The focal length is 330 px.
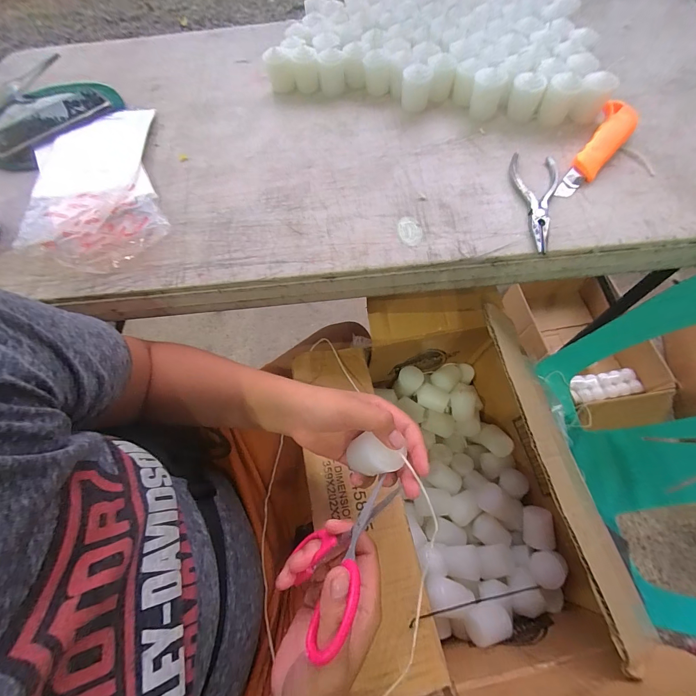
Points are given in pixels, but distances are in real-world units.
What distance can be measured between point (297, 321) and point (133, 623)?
1043mm

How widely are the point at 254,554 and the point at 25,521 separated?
24.1 centimetres

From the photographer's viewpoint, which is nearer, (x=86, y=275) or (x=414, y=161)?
(x=86, y=275)

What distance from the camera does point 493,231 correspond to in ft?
1.174

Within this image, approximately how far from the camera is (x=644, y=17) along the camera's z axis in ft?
1.777

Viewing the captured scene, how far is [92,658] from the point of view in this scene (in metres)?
0.177

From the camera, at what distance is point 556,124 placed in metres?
0.433

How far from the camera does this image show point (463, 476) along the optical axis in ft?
1.641

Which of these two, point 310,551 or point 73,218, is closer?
point 310,551

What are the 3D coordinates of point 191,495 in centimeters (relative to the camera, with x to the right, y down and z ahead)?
(-15.9, 15.2, 33.5)

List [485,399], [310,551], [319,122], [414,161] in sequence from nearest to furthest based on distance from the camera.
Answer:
[310,551], [414,161], [319,122], [485,399]

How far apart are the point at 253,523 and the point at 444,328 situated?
0.340m

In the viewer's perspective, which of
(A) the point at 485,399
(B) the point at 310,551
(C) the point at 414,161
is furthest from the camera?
(A) the point at 485,399

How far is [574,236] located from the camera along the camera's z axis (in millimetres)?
353

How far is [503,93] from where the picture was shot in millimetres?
425

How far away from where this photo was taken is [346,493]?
1.141ft

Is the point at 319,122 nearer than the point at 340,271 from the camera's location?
No

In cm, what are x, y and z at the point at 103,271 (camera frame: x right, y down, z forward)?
(-26.0, -8.1, 35.6)

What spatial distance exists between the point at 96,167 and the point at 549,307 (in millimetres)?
1251

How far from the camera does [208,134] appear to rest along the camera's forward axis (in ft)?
1.505

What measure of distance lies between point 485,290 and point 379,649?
42.9 cm

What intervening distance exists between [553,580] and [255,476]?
38.3 cm

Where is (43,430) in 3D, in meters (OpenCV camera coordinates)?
(-0.170, 0.046, 0.185)
